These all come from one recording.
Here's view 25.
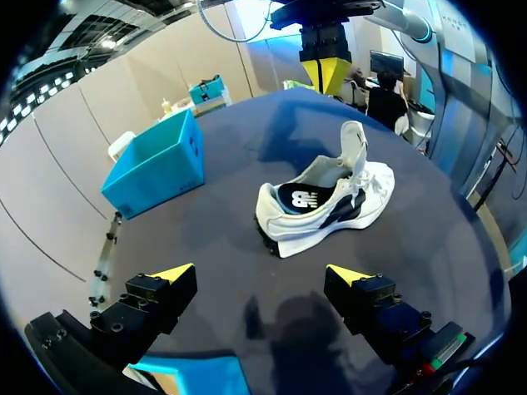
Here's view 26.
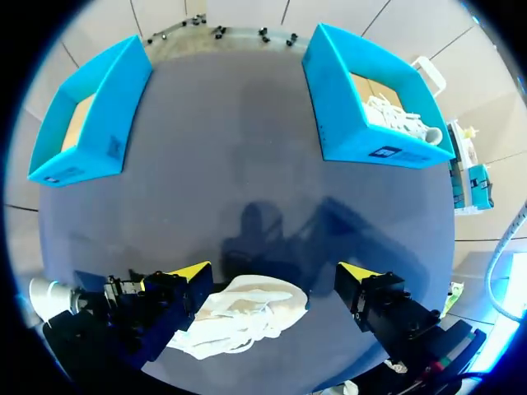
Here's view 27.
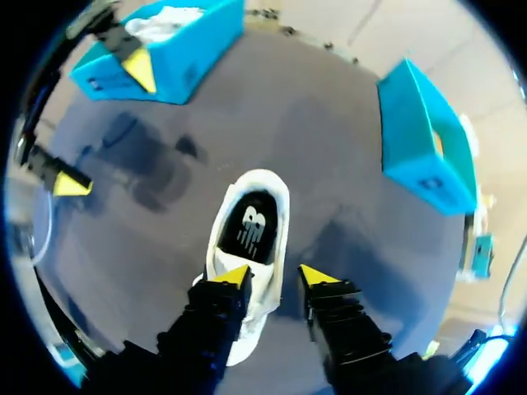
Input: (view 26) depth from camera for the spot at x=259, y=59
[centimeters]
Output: 32.4
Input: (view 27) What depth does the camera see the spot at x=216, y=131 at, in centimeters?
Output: 25.4
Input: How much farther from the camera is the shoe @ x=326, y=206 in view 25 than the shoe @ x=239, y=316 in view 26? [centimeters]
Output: 4.8
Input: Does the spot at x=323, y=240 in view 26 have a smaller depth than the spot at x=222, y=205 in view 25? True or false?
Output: True
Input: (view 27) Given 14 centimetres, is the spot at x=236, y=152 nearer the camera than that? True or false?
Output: False
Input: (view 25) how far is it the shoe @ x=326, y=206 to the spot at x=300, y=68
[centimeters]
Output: 226.2
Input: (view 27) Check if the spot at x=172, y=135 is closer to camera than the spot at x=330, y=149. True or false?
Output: True
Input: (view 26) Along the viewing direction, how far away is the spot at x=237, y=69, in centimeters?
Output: 31.0
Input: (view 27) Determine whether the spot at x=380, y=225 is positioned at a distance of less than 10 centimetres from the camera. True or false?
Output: False
